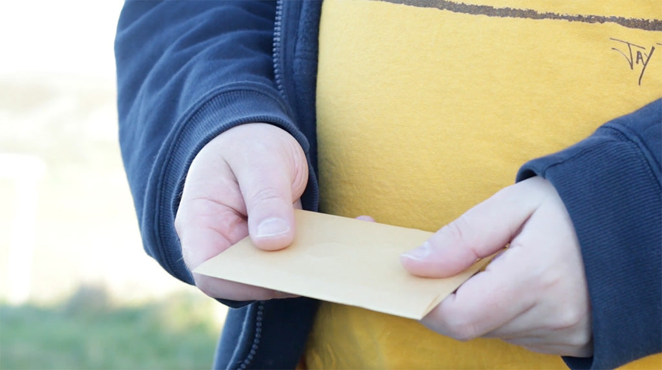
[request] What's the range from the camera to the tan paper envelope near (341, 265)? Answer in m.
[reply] 0.526 m.
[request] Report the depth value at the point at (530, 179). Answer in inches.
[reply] 20.3 in.
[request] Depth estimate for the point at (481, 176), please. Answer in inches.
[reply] 23.0 in.
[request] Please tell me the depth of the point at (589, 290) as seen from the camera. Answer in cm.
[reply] 49.0 cm.
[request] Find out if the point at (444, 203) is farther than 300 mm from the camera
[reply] Yep.
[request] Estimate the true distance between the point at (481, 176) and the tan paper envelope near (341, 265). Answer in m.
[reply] 0.106 m.
